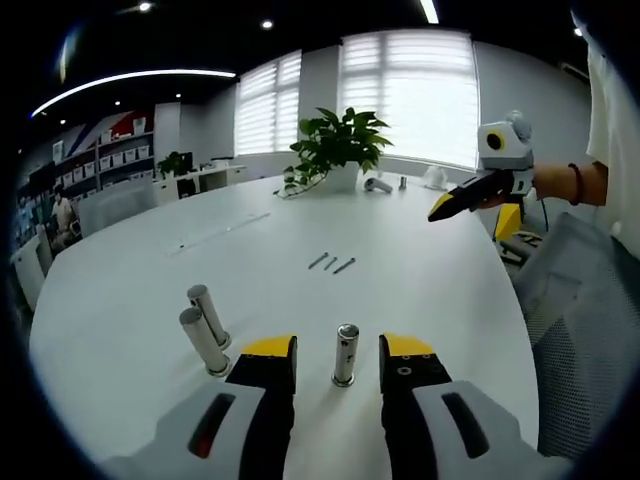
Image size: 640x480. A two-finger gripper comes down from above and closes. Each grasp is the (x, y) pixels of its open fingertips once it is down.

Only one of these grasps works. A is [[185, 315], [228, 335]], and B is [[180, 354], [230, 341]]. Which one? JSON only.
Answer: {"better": "B", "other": "blocked"}

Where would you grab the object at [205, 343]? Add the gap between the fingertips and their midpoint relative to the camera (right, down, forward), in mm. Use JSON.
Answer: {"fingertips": [[193, 356], [216, 331]], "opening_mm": 32, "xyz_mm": [-101, 78, 130]}

